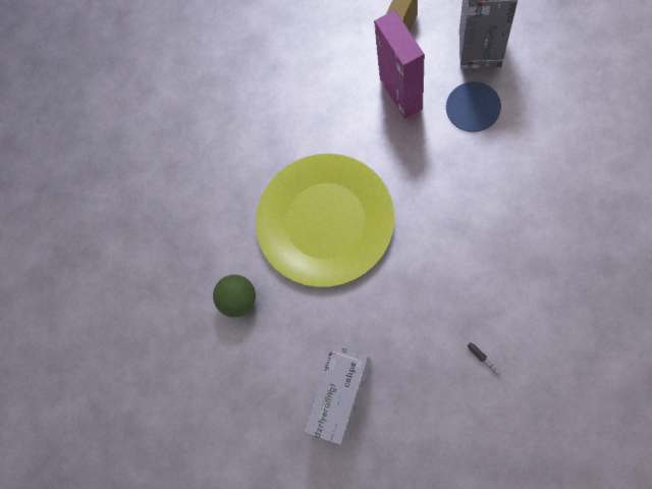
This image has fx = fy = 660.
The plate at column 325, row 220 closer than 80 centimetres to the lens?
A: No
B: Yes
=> A: No
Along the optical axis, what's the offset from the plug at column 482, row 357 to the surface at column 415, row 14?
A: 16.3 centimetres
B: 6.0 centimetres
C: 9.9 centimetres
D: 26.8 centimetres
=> A: 16.3 centimetres
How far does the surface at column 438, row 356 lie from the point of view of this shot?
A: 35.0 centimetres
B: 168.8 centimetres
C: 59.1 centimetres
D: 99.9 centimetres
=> D: 99.9 centimetres
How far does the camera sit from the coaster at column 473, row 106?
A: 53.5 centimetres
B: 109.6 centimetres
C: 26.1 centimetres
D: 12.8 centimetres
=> B: 109.6 centimetres
